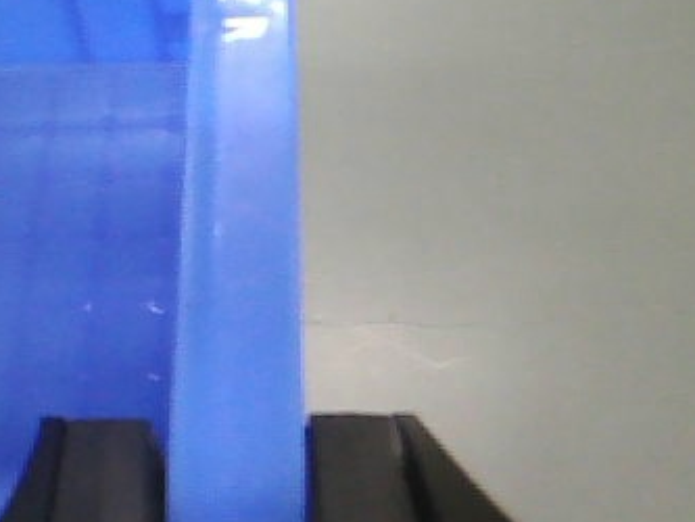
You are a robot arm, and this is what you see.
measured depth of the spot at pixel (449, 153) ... 1.38 m
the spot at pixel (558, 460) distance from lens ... 1.18 m
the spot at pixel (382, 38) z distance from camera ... 1.48 m
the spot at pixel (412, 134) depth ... 1.39 m
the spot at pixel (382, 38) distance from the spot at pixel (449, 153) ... 0.22 m
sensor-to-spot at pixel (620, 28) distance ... 1.51 m
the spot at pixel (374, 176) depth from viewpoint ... 1.36 m
